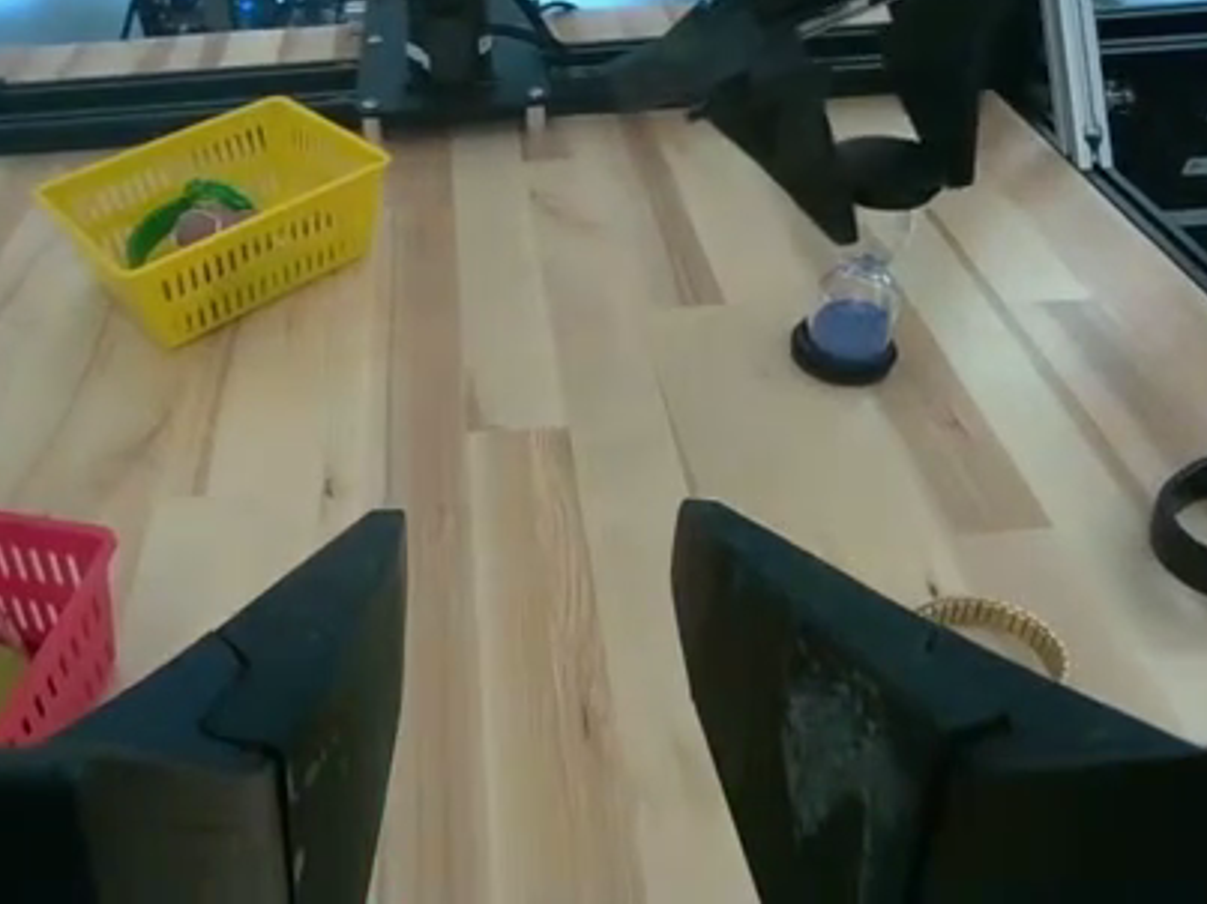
I'm about to grab the yellow basket. How wide is it? No need to be exact. Tell me briefly. Around 16 centimeters, I'd say.
The small hourglass located at (846, 336) or the yellow basket, which one's closer? Tell me briefly. the small hourglass
